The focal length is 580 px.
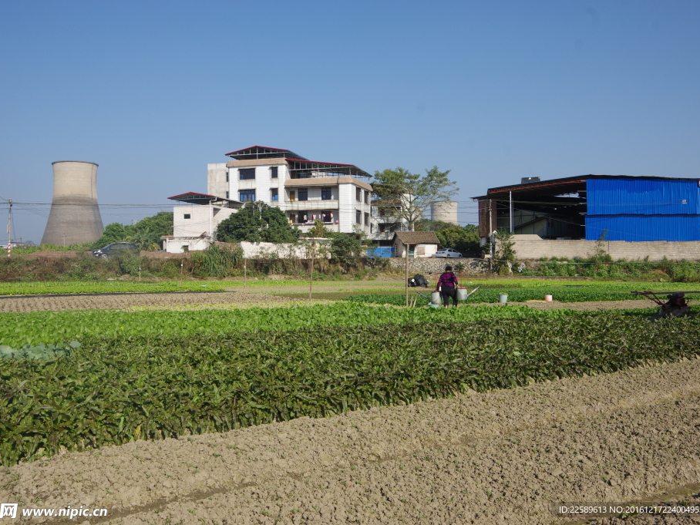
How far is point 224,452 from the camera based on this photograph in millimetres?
5420

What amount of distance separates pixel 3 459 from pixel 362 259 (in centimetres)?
3990

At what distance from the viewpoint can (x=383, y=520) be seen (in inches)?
171

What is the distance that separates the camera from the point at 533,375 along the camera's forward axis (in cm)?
874

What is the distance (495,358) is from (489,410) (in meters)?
1.64

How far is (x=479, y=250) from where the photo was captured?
174 feet

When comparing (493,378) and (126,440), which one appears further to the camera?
(493,378)

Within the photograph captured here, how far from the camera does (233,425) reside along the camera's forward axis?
613cm

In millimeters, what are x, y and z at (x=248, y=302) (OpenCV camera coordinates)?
(-3908, 1543, 22243)

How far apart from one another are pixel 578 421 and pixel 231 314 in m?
9.64

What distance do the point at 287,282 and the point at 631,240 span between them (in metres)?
26.3

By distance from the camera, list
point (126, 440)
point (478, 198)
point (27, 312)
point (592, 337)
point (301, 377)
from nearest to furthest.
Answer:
point (126, 440) → point (301, 377) → point (592, 337) → point (27, 312) → point (478, 198)

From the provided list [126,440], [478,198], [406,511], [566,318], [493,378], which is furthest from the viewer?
[478,198]

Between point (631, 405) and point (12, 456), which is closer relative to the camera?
point (12, 456)

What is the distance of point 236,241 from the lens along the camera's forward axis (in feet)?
159

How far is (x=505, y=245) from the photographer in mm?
43193

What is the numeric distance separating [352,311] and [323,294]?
11640mm

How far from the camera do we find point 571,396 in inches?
307

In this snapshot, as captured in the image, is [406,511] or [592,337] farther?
[592,337]

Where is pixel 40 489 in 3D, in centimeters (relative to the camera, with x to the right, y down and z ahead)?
(-248, 182, 460)

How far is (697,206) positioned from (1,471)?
4958cm

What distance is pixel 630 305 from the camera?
21179 mm

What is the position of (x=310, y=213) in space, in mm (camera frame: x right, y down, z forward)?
(-4051, -4943, 58871)
